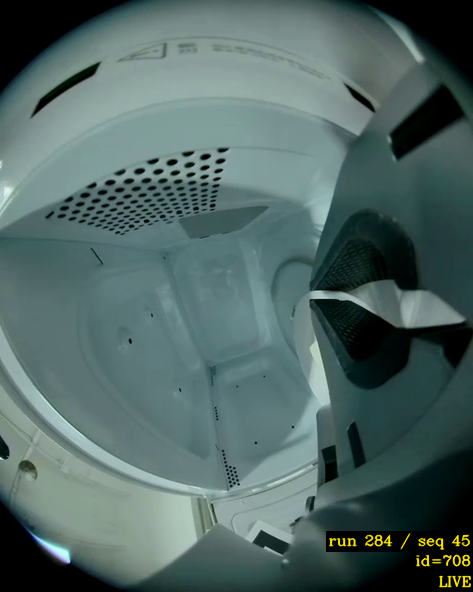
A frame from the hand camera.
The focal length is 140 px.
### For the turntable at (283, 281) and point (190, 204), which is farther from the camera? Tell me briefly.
The turntable at (283, 281) is further.

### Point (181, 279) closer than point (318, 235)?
no

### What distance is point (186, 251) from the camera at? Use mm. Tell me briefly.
Point (186, 251) sits about 252 mm away.

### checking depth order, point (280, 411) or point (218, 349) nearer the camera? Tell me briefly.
That would be point (280, 411).

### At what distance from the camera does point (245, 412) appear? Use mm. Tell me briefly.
Looks like 215 mm.

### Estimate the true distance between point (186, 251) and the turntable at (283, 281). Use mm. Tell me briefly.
Looks like 186 mm.

